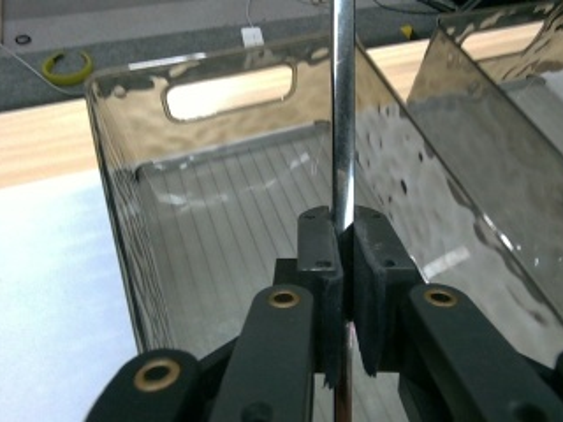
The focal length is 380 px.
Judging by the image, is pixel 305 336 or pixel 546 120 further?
pixel 546 120

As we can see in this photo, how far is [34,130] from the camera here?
292 mm

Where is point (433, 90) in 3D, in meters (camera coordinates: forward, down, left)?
(0.265, -0.086, -0.109)

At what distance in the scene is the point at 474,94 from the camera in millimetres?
230

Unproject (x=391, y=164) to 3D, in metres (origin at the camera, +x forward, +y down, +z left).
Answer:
(0.226, -0.028, -0.067)

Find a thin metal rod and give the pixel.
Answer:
(342, 113)

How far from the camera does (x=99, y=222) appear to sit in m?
0.244

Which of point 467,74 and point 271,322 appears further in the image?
point 467,74

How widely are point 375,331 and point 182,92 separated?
0.643 feet

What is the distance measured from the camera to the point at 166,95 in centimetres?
22.7

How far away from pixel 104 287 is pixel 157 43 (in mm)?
1315

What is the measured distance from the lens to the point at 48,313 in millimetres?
213

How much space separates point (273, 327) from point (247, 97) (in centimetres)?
21.5

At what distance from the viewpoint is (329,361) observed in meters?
0.081

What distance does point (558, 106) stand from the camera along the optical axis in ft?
1.042

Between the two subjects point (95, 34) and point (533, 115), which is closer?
point (533, 115)

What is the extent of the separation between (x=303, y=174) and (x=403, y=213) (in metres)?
0.074

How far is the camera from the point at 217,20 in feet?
4.674
